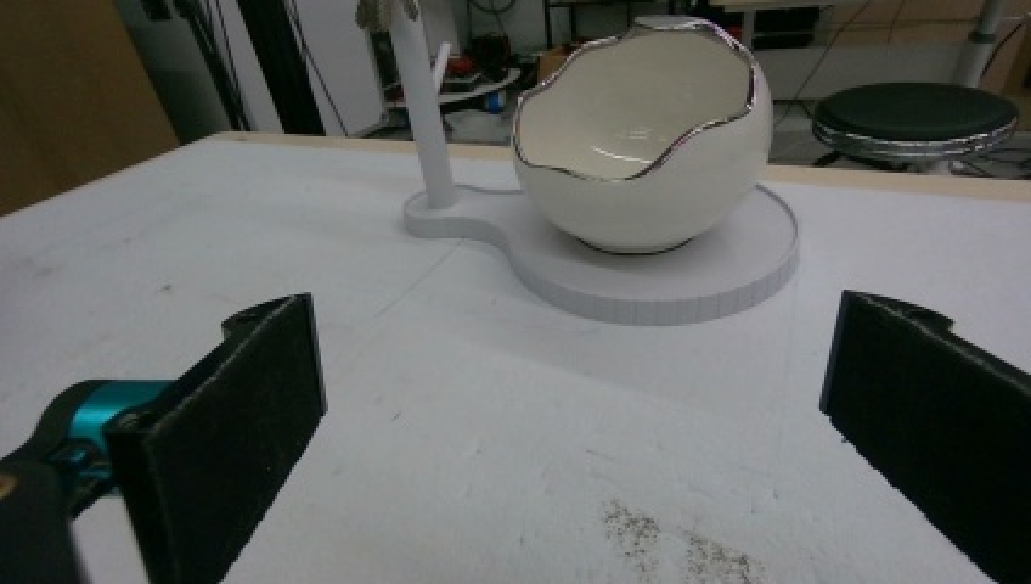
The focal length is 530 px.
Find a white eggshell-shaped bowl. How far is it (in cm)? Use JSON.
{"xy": [643, 132], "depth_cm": 31.2}
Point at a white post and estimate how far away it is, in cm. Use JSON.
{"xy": [407, 30], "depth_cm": 30.1}
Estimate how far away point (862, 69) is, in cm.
154.1
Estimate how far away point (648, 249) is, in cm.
27.3
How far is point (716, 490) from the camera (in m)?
0.182
